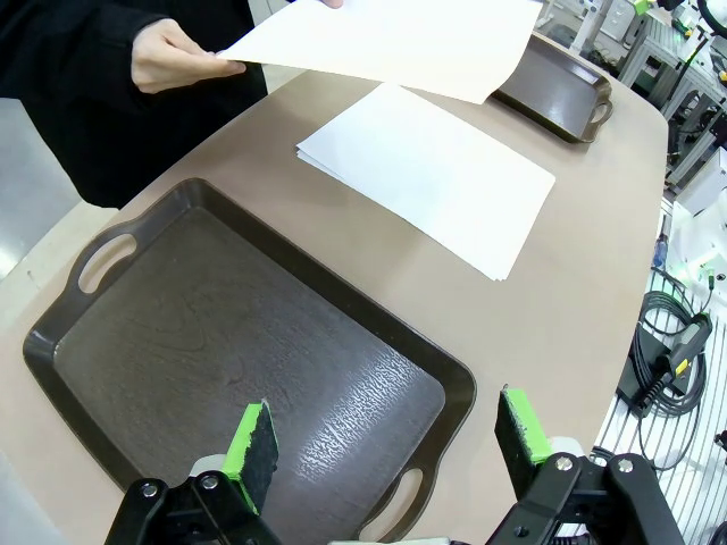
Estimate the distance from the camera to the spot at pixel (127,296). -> 383 millimeters
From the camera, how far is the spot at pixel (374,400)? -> 367 millimeters
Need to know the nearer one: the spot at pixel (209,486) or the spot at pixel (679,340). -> The spot at pixel (209,486)
